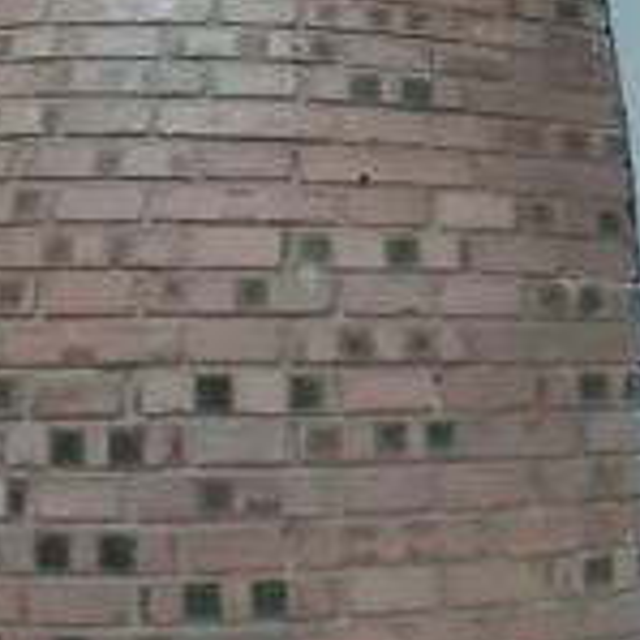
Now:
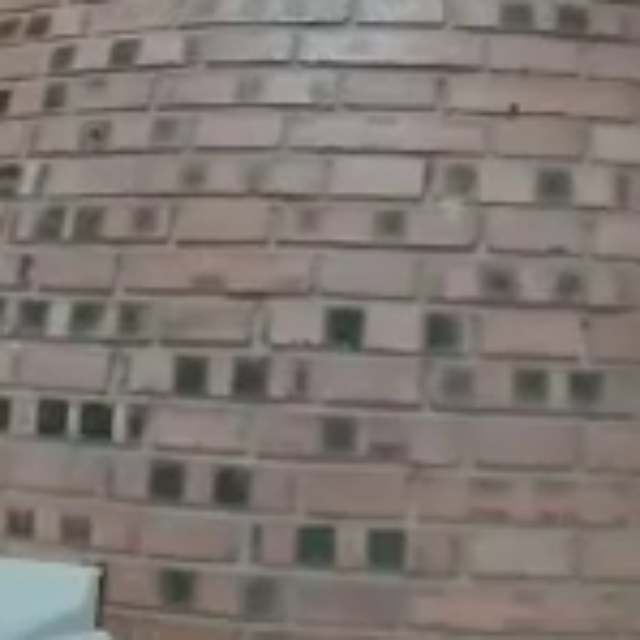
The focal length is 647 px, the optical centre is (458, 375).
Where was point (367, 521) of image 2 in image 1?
[249, 575]
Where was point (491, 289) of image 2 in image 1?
[349, 351]
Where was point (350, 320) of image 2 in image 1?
[218, 385]
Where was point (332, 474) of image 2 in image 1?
[212, 533]
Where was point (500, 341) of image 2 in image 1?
[361, 399]
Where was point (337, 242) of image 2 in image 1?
[201, 311]
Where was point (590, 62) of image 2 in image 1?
[433, 132]
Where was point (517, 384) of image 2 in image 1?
[379, 437]
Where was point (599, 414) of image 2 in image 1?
[454, 459]
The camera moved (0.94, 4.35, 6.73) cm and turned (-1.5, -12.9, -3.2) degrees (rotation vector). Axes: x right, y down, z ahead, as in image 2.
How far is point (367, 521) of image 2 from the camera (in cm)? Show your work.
In image 1: (249, 575)
Lens distortion: too large to triangulate
Estimated depth ≈ 68.0 cm
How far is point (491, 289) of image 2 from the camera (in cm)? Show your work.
In image 1: (349, 351)
Lens distortion: small
Without the rotation = (349, 351) rotated by (1.5, 12.9, 3.2) degrees = (498, 332)
Shift in y = 332 − 289 = 43 px
Pixels from centre = 332 − 375 = -43 px
Depth = (focal length × move down − pixels from centre × move ahead) / shift = (647 × 4.35 − (-43) × 6.73) / 43 = (2814.45 − (-289.39)) / 43 = 3103.84 / 43 = 72.2 cm
